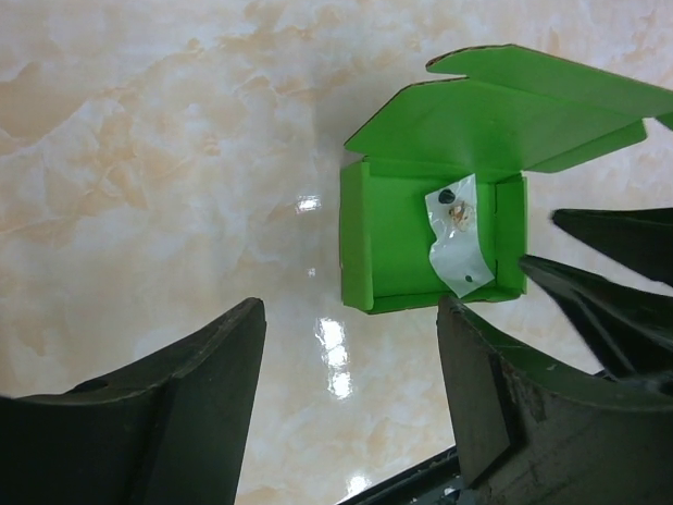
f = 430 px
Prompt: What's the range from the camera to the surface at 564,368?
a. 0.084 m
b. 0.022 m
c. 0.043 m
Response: a

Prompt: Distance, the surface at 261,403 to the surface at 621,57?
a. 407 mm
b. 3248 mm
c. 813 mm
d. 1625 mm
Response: a

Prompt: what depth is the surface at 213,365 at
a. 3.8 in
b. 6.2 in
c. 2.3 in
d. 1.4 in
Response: a

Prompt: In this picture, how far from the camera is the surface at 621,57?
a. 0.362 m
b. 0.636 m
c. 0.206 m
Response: a

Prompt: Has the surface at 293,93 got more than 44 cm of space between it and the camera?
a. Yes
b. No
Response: b

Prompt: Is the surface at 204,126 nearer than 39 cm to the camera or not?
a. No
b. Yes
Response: b

